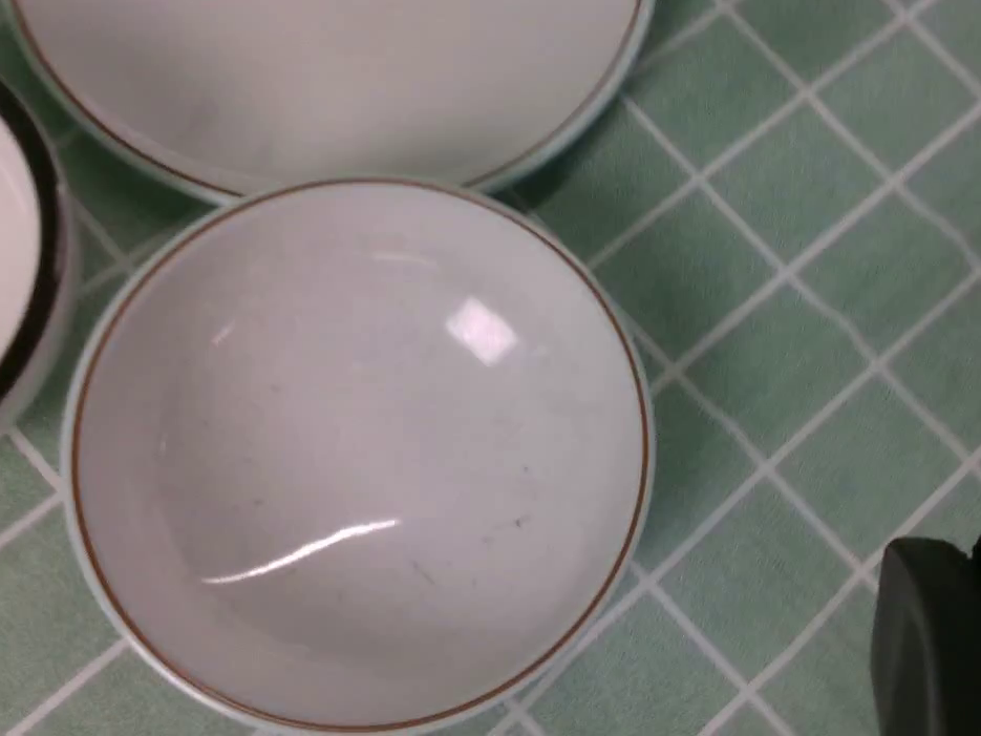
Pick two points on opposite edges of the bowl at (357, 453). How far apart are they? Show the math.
Real size ≈ 14.1 cm
Edge pixels: (62, 457), (654, 457)
Size in the image = 654 - 62 = 592 px
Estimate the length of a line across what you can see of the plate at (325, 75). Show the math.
Real size ≈ 15.6 cm
Edge pixels: (49, 91), (617, 91)
Size in the image = 617 - 49 = 568 px
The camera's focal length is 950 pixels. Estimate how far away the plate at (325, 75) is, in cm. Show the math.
Depth = focal length * real size / size in the image = 950 * 15.6 / 568 = 26.1 cm
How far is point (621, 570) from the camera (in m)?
0.243
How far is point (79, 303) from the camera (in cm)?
25.9
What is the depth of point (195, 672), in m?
0.224
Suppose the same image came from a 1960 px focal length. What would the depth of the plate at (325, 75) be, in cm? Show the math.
Depth = focal length * real size / size in the image = 1960 * 15.6 / 568 = 53.8 cm
